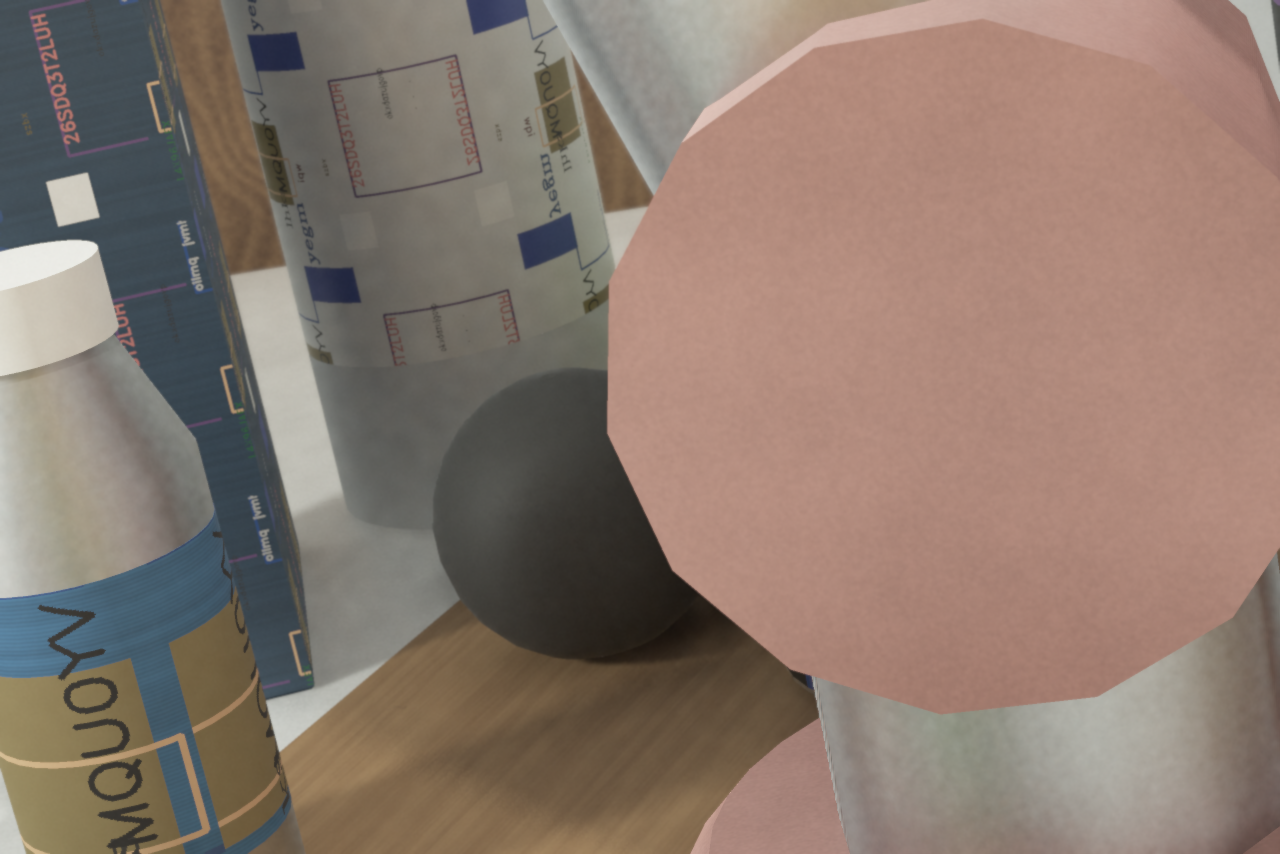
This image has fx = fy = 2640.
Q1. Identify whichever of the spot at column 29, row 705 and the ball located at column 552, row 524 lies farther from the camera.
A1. The ball located at column 552, row 524 is the farther one.

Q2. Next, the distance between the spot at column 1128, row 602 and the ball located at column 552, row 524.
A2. The distance is about 20.5 cm.

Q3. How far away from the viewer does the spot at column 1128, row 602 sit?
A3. 29.4 cm.

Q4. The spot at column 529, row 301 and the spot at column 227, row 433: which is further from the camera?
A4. The spot at column 529, row 301 lies farther out.

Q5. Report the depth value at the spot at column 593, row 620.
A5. It's roughly 49.4 cm from the lens.

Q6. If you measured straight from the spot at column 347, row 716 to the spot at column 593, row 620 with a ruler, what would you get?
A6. 5.7 cm

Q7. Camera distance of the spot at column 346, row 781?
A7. Its depth is about 48.6 cm.

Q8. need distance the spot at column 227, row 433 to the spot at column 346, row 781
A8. Close to 7.5 cm.

